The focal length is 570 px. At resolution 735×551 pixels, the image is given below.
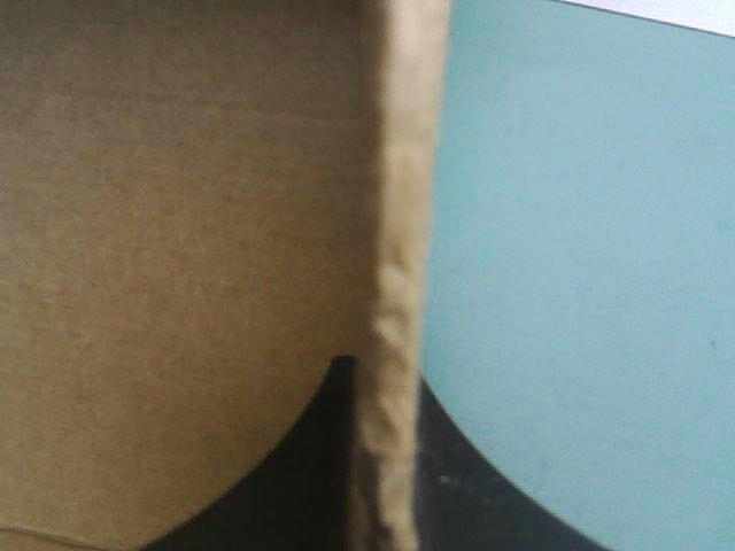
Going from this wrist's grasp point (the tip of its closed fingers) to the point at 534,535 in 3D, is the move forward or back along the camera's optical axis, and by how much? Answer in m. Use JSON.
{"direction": "back", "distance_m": 0.060}

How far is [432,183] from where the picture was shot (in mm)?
365

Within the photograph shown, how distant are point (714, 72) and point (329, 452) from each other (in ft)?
1.287

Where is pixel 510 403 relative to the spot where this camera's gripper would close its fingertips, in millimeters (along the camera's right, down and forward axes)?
(79, 55, 197)

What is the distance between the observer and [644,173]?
35.1cm

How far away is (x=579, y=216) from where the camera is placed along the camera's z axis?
348mm

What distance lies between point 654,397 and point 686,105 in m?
0.185

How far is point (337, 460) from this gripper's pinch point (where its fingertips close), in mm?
42

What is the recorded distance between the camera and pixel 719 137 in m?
0.353

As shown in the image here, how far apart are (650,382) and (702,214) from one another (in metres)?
0.107

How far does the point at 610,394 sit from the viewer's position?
31.5cm

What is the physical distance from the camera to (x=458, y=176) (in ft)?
1.199

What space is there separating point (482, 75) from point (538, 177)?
0.083 m

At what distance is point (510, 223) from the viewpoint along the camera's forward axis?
352 millimetres

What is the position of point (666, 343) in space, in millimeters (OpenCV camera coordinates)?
(168, 53, 320)

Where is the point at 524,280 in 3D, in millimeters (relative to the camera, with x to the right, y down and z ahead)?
(95, 19, 340)

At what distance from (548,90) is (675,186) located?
3.94 inches

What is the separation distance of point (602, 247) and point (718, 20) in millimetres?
178

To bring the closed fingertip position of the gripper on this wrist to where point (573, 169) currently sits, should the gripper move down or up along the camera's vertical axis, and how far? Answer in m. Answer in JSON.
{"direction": "up", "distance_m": 0.082}

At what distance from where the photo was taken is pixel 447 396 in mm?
324

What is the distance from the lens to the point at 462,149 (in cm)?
37.1

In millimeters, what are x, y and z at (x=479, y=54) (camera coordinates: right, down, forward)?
(77, -133, 390)
